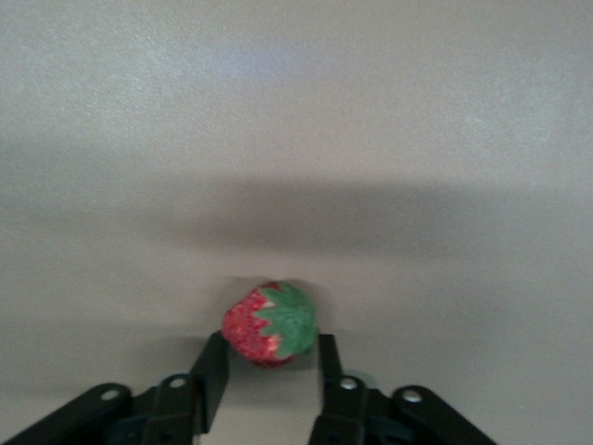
Which is nearer to the camera, would you say: the spot at (116, 65) or the spot at (429, 318)? The spot at (116, 65)
Report the depth value at the spot at (379, 85). 0.140m
What's the 3D distance the spot at (429, 318) to the spot at (116, 65)? 0.166m
Is the spot at (140, 76) more distant from the camera than 0.08m? Write 1 for yes and 0 for no. 1
What is the depth value of the spot at (207, 108)? 0.137m
Looking at this photo, what's the depth of the spot at (313, 261)? 0.154m
